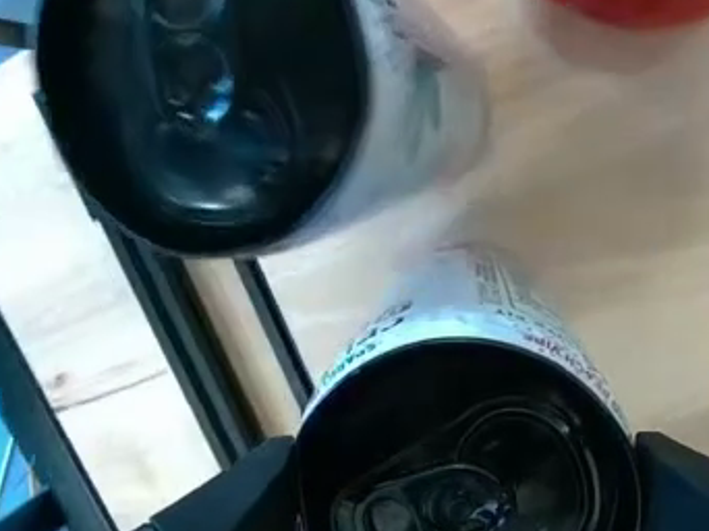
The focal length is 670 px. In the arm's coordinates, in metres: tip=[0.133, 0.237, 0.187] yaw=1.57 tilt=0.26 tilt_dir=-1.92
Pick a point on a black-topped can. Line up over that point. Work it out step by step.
Black-topped can: pixel (471, 478)
Where the gripper would land: (466, 469)
Offset right in the image: about 0.002 m
Offset up in the image: about 0.001 m
Image right, in the arm's axes = (cos(yaw), sin(yaw)) = (cos(1.57), sin(1.57)) = (0.001, 1.000)
Image up, in the arm's axes = (-sin(yaw), cos(yaw)) = (-1.000, 0.001)
Move = offset right * image right + offset up * image up = 0.002 * (0.001, 1.000) + 0.001 * (-1.000, 0.001) = (-0.001, 0.002) m
Goal = tip + move = (0.133, 0.237) + (-0.001, 0.002) = (0.132, 0.239) m
Distance to move = sqrt((-0.001)^2 + 0.002^2) = 0.002 m
Already lined up (within 0.02 m)? 0.002 < 0.02, so yes
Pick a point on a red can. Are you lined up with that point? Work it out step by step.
Red can: pixel (629, 11)
Where the gripper would land: (466, 469)
Offset right in the image: about 0.022 m
Offset up in the image: about 0.075 m
Image right, in the arm's axes = (cos(yaw), sin(yaw)) = (cos(1.57), sin(1.57)) = (0.001, 1.000)
Image up, in the arm's axes = (-sin(yaw), cos(yaw)) = (-1.000, 0.001)
Move = offset right * image right + offset up * image up = 0.022 * (0.001, 1.000) + 0.075 * (-1.000, 0.001) = (-0.075, 0.022) m
Goal = tip + move = (0.133, 0.237) + (-0.075, 0.022) = (0.058, 0.259) m
Distance to move = sqrt((-0.075)^2 + 0.022^2) = 0.078 m
Lined up (within 0.02 m)? 0.078 >= 0.02, so no
